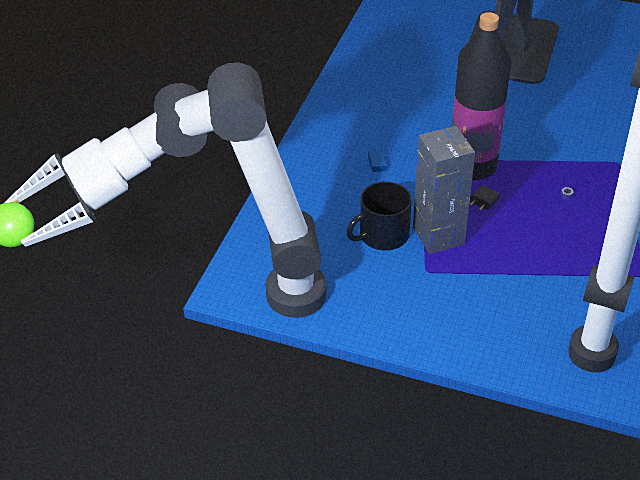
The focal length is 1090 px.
How far is the box near [443, 189] to the mug near [383, 226]? I need it in m. Leave out the unit.
Answer: 0.13
For the spot at [405, 54] and the bottle near [482, 94], how much farther from the camera is the first? I need it in m. Leave out the unit.
Answer: 0.41
For this image, determine the depth of the spot at [210, 144]. I need it in m. Leave out the unit.
Answer: 3.29
Give the depth of the block near [377, 160] relative to the camera. I need it in m. Leave out the unit.
Answer: 1.97
i need the depth for the mug near [383, 226]
I need it in m. Leave out the unit.
Answer: 1.79
